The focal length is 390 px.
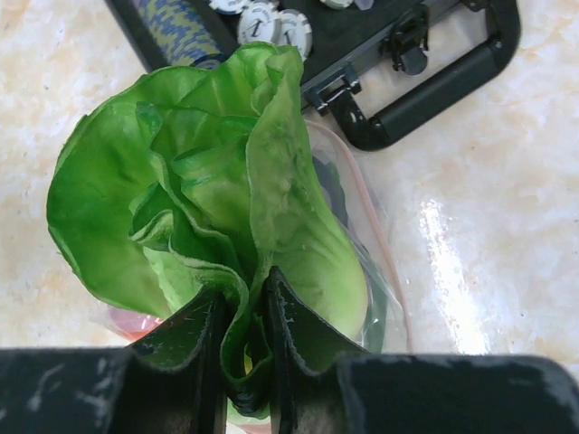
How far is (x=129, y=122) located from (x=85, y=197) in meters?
0.035

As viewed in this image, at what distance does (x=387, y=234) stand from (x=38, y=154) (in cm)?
32.9

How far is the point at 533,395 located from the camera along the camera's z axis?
3.2cm

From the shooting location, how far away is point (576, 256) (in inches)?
11.25

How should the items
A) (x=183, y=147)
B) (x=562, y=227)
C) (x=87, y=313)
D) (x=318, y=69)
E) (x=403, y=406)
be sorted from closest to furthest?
(x=403, y=406) → (x=183, y=147) → (x=318, y=69) → (x=562, y=227) → (x=87, y=313)

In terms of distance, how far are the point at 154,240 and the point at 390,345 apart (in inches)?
8.69

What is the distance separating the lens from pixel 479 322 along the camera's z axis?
0.961 ft

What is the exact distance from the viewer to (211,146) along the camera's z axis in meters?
0.144

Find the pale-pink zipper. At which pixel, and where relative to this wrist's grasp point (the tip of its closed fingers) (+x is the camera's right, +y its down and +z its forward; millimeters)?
(373, 213), offset (79, -24, 159)

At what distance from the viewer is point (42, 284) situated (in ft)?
1.148

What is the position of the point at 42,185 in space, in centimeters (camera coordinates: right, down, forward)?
(-23.6, -3.0, 35.5)

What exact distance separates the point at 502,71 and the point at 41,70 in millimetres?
406

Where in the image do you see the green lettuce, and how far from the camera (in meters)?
[194,182], 0.126 meters

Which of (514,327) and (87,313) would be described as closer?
(514,327)

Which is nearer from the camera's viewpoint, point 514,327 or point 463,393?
point 463,393

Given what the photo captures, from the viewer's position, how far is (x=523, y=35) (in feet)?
0.980

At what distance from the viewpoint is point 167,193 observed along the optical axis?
0.129m

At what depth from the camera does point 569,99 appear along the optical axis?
292mm

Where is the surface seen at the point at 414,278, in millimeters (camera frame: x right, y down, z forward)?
(93, 46, 301)
